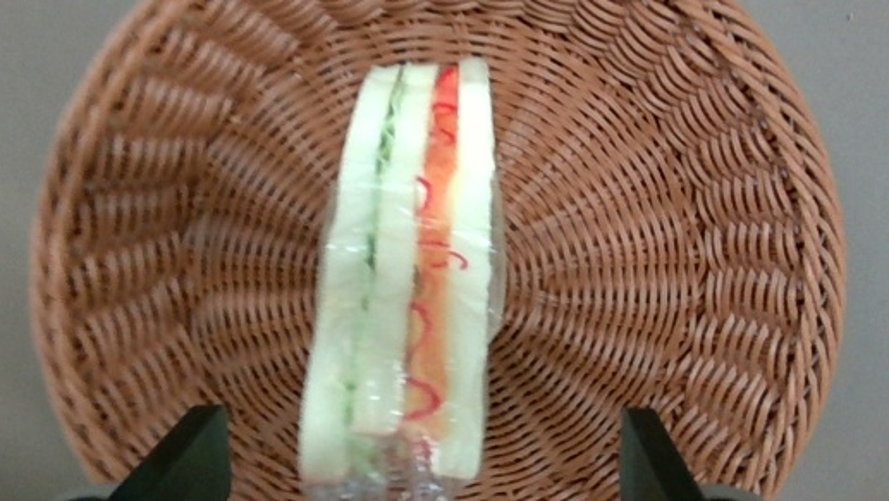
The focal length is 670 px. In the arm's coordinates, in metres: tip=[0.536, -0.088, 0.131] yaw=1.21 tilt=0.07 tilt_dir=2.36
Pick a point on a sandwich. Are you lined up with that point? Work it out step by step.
Sandwich: pixel (408, 302)
Going straight down, the gripper lands at: (431, 402)
Offset right in the picture ≈ -0.006 m
Offset up in the picture ≈ 0.024 m
Picture right, in the arm's axes = (cos(yaw), sin(yaw)) = (cos(1.21), sin(1.21)) = (0.353, 0.936)
Picture up, in the arm's axes = (-sin(yaw), cos(yaw)) = (-0.936, 0.353)
Move = offset right × picture right + offset up × picture up = -0.006 × (0.353, 0.936) + 0.024 × (-0.936, 0.353) = (-0.025, 0.003) m
Target = tip + move = (0.536, -0.088) + (-0.025, 0.003) = (0.511, -0.085) m
Distance to move = √((-0.025)² + 0.003²) = 0.025 m
Lined up (within 0.02 m)? 0.025 ≥ 0.02, so no
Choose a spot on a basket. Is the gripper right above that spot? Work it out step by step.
Basket: pixel (681, 216)
Going straight down, the gripper lands at: (431, 402)
Offset right in the picture ≈ 0.103 m
Offset up in the picture ≈ 0.033 m
Picture right, in the arm's axes = (cos(yaw), sin(yaw)) = (cos(1.21), sin(1.21)) = (0.353, 0.936)
Picture up, in the arm's axes = (-sin(yaw), cos(yaw)) = (-0.936, 0.353)
Move = offset right × picture right + offset up × picture up = 0.103 × (0.353, 0.936) + 0.033 × (-0.936, 0.353) = (0.005, 0.108) m
Target = tip + move = (0.536, -0.088) + (0.005, 0.108) = (0.541, 0.020) m
Distance to move = √(0.005² + 0.108²) = 0.108 m
Lined up (within 0.02 m)? 0.108 ≥ 0.02, so no
